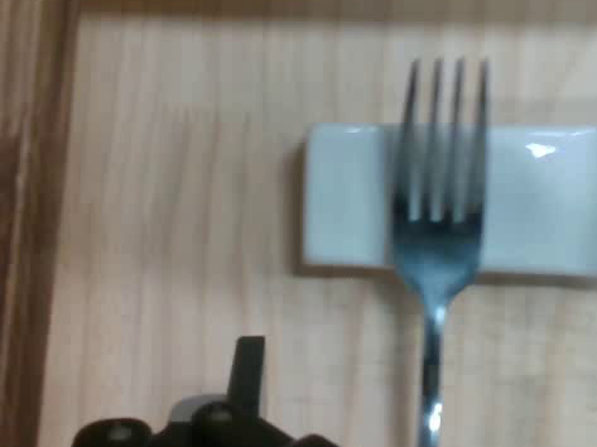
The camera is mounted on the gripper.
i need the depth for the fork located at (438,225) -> The camera is 23.4 centimeters from the fork located at (438,225).
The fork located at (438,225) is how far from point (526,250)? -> Around 2.8 centimeters.
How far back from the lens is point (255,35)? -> Its depth is about 26.6 centimeters.
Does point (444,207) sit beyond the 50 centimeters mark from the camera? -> No
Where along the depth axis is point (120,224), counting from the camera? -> Point (120,224) sits about 26.8 centimeters away.
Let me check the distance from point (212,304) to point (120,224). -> About 4.4 centimeters, straight-line.
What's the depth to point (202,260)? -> Maybe 26.3 centimeters.
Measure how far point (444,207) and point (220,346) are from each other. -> ~8.9 centimeters
